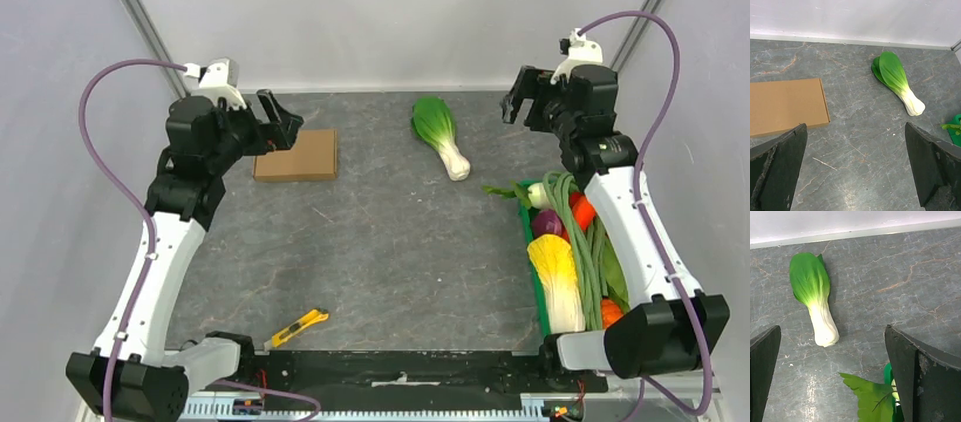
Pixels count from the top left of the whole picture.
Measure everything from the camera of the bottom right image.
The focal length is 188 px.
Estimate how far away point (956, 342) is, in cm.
38.8
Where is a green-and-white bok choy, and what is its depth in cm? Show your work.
Pixel: (813, 297)
Edges: (802, 252), (828, 346)
Size in pixels = sqrt((828 - 802)^2 + (346 - 252)^2) = 98 px
Physical size: about 23.5 cm
Distance from the camera = focal length * physical size / size in pixels = 188 * 23.5 / 98 = 45.1 cm
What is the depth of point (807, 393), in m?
0.426
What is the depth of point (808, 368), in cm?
44.4
